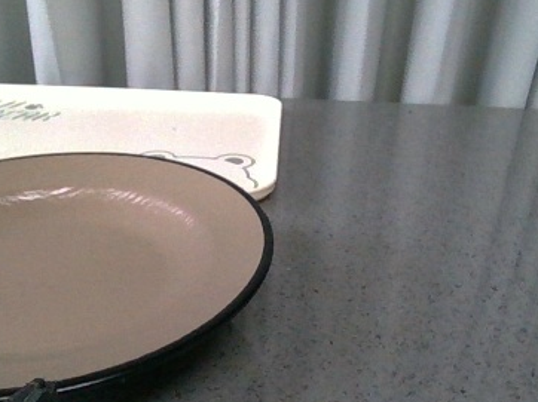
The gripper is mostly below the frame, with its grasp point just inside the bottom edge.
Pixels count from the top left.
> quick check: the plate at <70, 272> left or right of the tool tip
left
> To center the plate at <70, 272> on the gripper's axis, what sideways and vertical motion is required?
left 99 mm, down 94 mm
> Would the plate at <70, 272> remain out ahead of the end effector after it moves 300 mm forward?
nope
